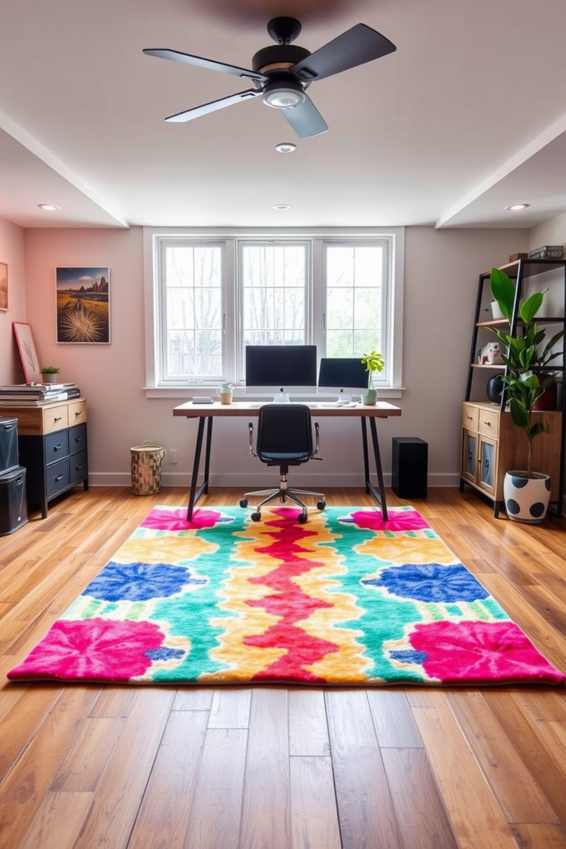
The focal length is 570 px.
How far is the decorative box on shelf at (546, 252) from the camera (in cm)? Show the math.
Edge pixels: (528, 253), (564, 253)
Real size ≈ 26.7 cm
Size in the image = 564 − 528 = 36 px
Depth = focal length × real size / size in the image = 570 × 26.7 / 36 = 422.8 cm
